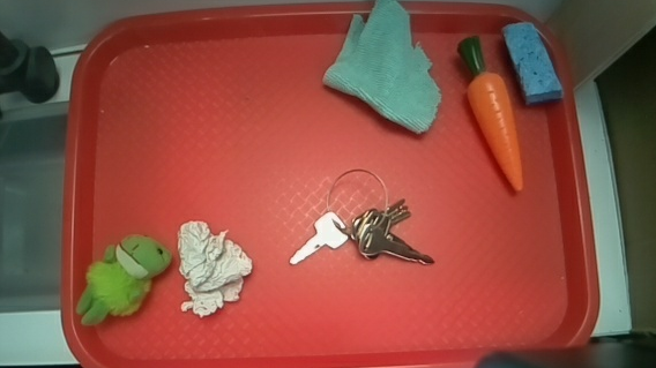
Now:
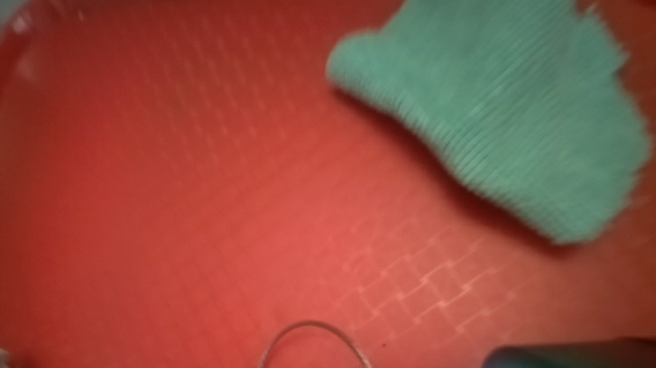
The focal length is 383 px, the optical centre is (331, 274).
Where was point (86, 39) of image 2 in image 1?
[162, 63]
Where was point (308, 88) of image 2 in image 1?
[312, 86]
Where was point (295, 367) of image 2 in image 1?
[339, 195]
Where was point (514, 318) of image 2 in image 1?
[409, 161]
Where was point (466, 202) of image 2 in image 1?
[386, 125]
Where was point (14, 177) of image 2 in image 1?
[146, 147]
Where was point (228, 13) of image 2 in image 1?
[256, 49]
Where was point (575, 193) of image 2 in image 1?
[420, 116]
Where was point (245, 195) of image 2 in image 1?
[298, 135]
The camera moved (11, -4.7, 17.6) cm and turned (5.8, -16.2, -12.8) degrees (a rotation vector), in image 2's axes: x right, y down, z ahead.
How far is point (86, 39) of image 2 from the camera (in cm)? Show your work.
Same point in image 1: (162, 63)
Lens distortion: too large to triangulate
Depth by eye ≈ 17.2 cm
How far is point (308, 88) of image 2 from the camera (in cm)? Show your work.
Same point in image 1: (312, 86)
Lens distortion: small
Corrected for the turn = (312, 86) rotated by (-5.8, 16.2, 12.8) degrees = (458, 138)
Shift in x = 458 − 308 = 150 px
Pixels from centre = 458 − 331 = 127 px
Depth = (focal length × move right − pixels from centre × move ahead) ÷ shift = (383 × 11 − 127 × 17.6) ÷ 150 = (4213 − 2235.2) ÷ 150 = 1977.8 ÷ 150 = 13.2 cm
